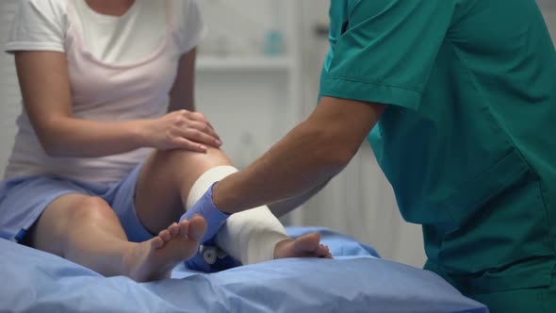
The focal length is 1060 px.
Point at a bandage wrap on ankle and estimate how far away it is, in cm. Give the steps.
Pixel: (242, 225)
Edges: (199, 177), (272, 257)
Size in pixels = √((272 - 199)² + (257 - 177)²) = 108 px
True size ≈ 26.0 cm
Depth = focal length × true size / size in pixels = 1060 × 26.0 / 108 = 255.2 cm
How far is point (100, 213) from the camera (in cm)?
264.3
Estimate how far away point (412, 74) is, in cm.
225.4
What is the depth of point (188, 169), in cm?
271.0
